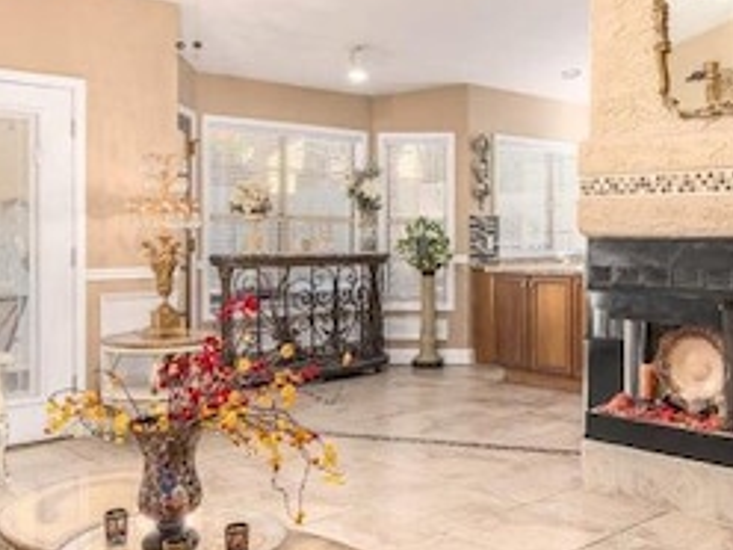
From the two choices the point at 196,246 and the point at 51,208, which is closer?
the point at 51,208

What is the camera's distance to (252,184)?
7.59m

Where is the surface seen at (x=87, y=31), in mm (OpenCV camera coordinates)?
(-1702, -1539, 5533)

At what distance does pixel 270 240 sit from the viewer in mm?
8148

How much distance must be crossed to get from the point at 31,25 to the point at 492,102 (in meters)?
4.16

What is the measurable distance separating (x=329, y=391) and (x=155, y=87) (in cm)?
258

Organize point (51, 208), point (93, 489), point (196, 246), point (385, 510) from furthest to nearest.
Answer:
point (196, 246), point (51, 208), point (385, 510), point (93, 489)

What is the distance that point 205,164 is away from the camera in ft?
25.3

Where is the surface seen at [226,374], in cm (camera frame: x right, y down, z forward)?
(-34, 24, 225)

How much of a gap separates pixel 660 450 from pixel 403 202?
501 centimetres

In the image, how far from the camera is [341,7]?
20.0 ft

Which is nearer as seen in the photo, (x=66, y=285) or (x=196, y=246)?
(x=66, y=285)

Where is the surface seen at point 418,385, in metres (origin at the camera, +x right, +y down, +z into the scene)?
(0.45, 0.88, 6.93)

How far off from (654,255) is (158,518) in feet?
7.49

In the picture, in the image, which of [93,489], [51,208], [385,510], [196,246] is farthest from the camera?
[196,246]

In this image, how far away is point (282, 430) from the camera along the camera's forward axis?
220 centimetres

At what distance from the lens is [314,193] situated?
8.34 meters

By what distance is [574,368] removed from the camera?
20.7 feet

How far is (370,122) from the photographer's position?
27.9ft

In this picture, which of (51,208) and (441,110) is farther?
(441,110)

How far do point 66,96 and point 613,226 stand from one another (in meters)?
3.51

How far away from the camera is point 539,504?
380 cm

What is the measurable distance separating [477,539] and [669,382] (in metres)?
1.11
